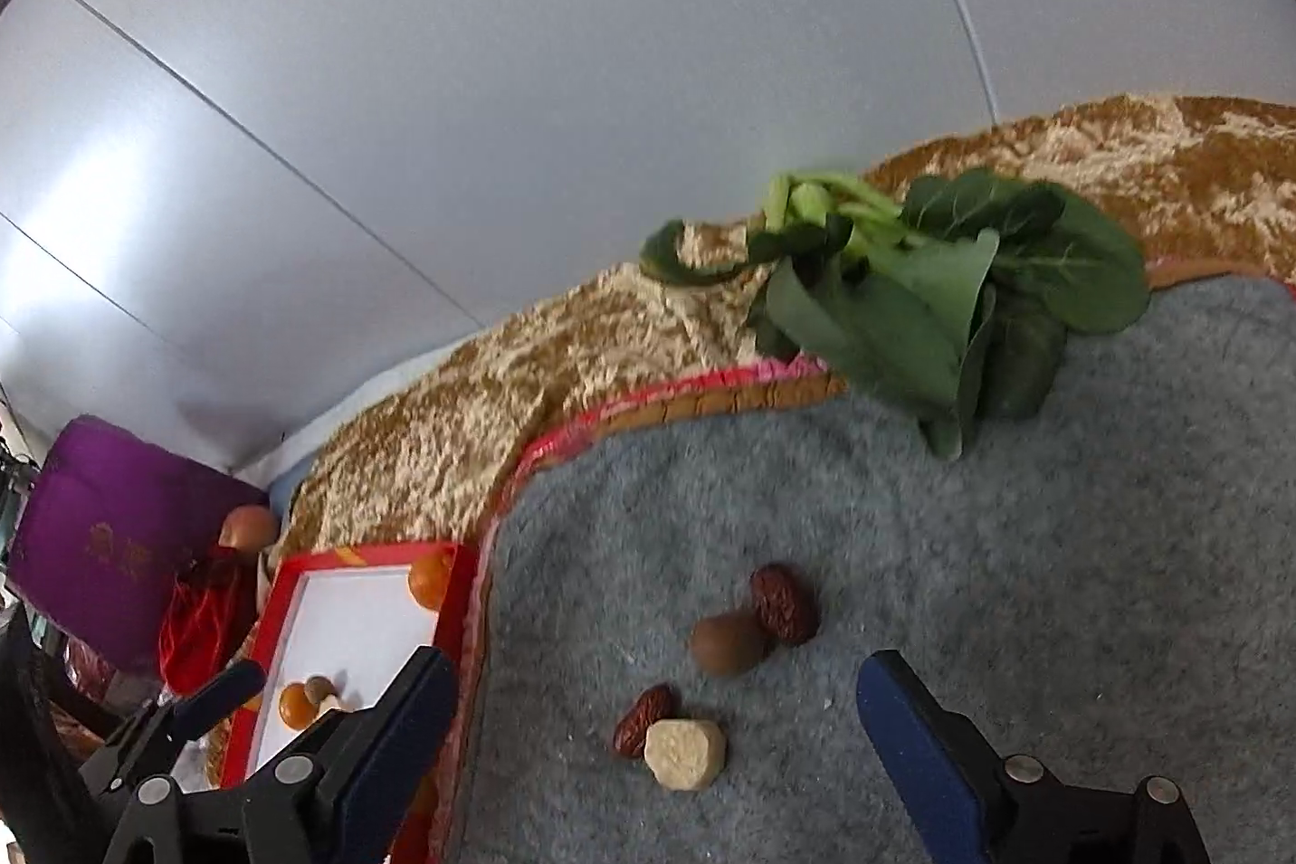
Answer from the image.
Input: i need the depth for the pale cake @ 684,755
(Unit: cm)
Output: 18
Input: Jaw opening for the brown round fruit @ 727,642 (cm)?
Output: 3
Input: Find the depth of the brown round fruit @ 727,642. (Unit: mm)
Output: 181
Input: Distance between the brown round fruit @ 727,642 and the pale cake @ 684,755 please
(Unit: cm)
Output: 4
